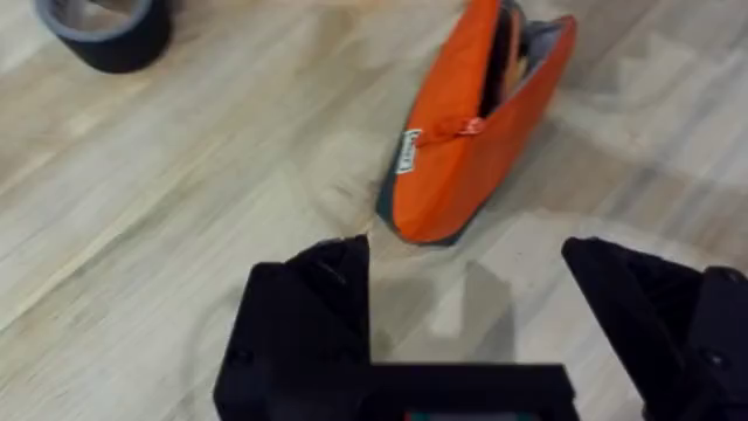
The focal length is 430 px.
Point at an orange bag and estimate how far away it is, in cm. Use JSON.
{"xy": [456, 115], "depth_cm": 30.2}
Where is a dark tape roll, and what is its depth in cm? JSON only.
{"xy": [123, 47], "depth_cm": 35.7}
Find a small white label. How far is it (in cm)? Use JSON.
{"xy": [406, 163], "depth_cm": 34.4}
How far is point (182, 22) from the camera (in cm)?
40.2
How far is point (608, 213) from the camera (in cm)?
39.3
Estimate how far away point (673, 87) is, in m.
0.428
